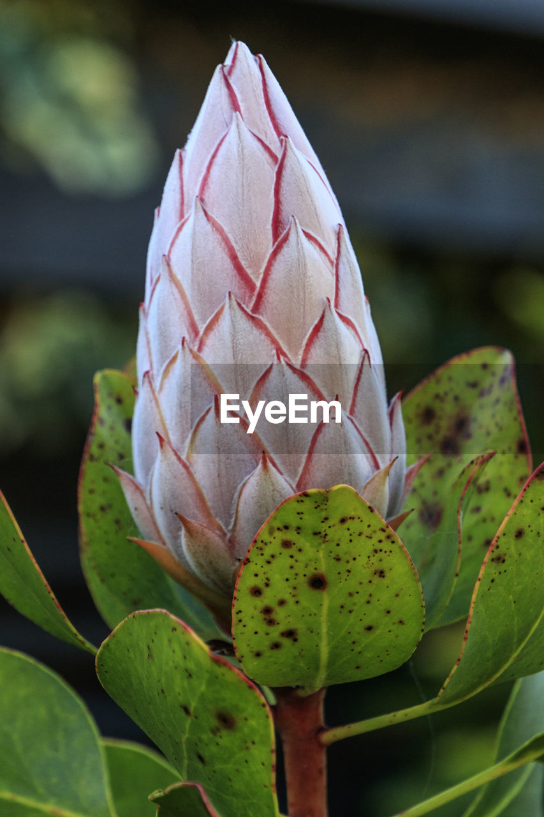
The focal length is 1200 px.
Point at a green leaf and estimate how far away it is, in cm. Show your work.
Location: (458, 438)
Edges: (446, 622), (476, 350)
Apparent size = √((476 - 446)² + (622 - 350)²) = 274 px
Actual size ≈ 6.9 cm
Depth = focal length × actual size / apparent size = 1200 × 6.9 / 274 = 30.2 cm
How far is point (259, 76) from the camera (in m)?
0.248
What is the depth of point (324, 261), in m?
0.239
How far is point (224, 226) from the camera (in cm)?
23.7
